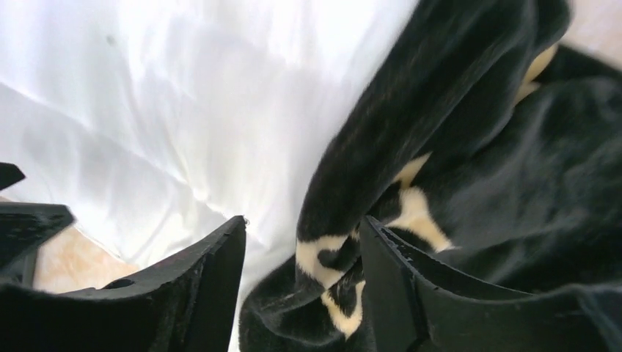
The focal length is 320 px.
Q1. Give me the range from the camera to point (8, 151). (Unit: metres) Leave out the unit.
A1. 0.303

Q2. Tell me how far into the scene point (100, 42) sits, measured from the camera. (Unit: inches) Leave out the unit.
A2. 10.8

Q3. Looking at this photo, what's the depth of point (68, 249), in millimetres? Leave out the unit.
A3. 379

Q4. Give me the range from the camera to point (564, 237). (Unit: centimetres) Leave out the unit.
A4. 25.1

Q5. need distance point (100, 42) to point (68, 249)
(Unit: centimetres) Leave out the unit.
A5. 25.4

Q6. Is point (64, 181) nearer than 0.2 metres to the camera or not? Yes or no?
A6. No

